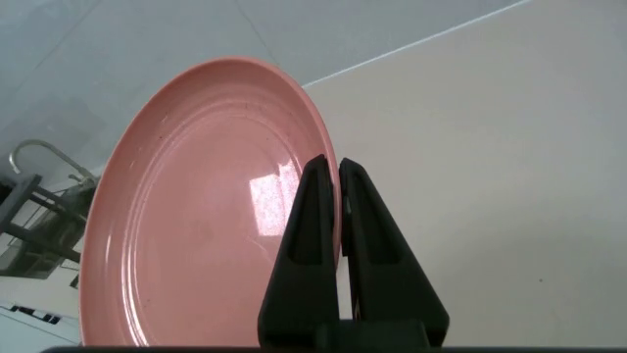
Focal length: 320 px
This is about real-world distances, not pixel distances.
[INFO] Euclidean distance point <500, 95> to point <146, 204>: 41 cm.
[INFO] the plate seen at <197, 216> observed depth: 17 cm.
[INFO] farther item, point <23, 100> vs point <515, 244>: Point <23, 100>.
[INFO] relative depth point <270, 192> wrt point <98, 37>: -65 cm.
